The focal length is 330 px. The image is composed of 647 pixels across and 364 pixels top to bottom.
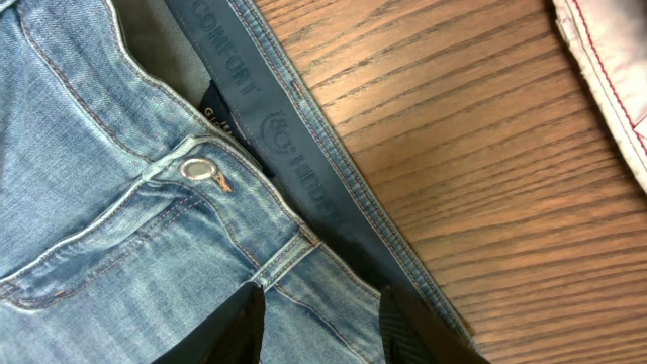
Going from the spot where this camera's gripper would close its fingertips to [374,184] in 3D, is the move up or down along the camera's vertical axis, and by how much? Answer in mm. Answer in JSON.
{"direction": "up", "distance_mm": 33}

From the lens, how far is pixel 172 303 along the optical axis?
0.625ft

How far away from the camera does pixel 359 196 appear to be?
0.574ft

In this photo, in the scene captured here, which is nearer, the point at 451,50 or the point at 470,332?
the point at 451,50

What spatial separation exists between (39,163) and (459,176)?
0.224 meters

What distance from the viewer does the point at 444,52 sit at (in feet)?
0.517

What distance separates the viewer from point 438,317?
18.1 cm

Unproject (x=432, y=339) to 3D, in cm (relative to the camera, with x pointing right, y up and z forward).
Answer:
(2.1, -3.0, 6.1)

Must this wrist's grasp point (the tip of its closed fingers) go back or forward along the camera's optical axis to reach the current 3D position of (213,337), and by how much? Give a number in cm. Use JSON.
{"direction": "back", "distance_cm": 3.3}

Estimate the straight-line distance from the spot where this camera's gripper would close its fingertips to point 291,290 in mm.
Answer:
86

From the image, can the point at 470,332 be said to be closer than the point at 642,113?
No

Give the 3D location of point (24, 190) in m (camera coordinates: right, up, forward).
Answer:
(-0.167, -0.006, 0.183)

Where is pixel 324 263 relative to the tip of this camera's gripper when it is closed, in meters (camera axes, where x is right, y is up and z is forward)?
(0.002, -0.009, 0.078)

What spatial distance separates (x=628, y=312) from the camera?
0.167 meters

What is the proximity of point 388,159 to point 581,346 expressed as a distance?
0.144m

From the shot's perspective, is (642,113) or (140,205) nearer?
(642,113)

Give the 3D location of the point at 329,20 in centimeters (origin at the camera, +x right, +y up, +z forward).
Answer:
(0.4, 7.9, 16.2)

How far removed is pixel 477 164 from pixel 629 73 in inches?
2.69

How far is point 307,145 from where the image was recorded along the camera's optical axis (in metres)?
0.174

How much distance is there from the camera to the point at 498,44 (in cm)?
15.4

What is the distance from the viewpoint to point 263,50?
0.551 ft

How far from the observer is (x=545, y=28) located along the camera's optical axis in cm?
15.0

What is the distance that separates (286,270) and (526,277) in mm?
126

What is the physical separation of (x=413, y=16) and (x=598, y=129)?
0.104 m

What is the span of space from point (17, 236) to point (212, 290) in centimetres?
12.1
